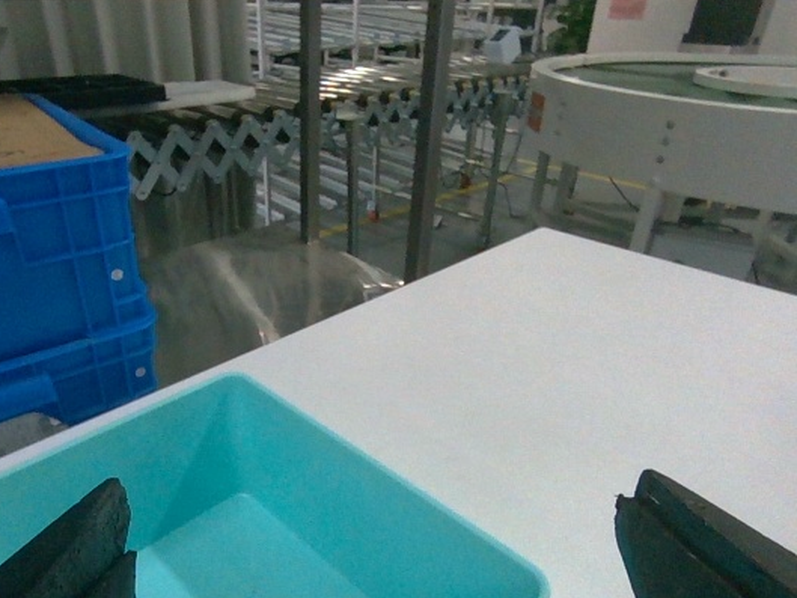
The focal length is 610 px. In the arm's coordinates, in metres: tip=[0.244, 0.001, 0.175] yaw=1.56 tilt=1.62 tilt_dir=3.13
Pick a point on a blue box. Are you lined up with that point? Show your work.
Blue box: at (330, 455)
Where the gripper would land if lowered vertically: below the image
Error right in the image: about -0.007 m
Error up in the image: about 0.199 m
Image right, in the arm's axes = (cos(yaw), sin(yaw)) = (cos(1.56), sin(1.56)) = (0.011, 1.000)
Image up, in the arm's axes = (-sin(yaw), cos(yaw)) = (-1.000, 0.011)
Move = error right * image right + error up * image up = -0.007 * (0.011, 1.000) + 0.199 * (-1.000, 0.011) = (-0.199, -0.005) m
Target = tip + move = (0.244, 0.001) + (-0.199, -0.005) = (0.045, -0.004) m
Length of the move = sqrt((-0.199)^2 + (-0.005)^2) = 0.199 m
Lined up (within 0.02 m)? 0.199 >= 0.02, so no
